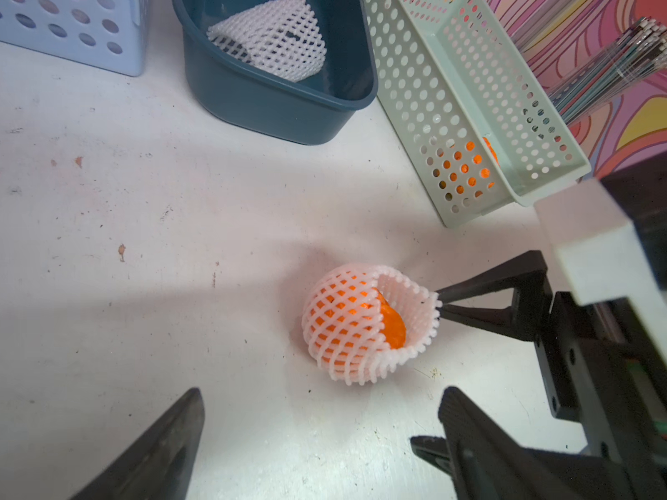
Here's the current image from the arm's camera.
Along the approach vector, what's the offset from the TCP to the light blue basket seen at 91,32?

15.4 centimeters

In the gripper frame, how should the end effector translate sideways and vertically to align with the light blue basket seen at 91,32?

14.7 centimeters to the left and 12.1 centimeters up

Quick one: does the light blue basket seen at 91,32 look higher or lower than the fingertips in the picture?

higher

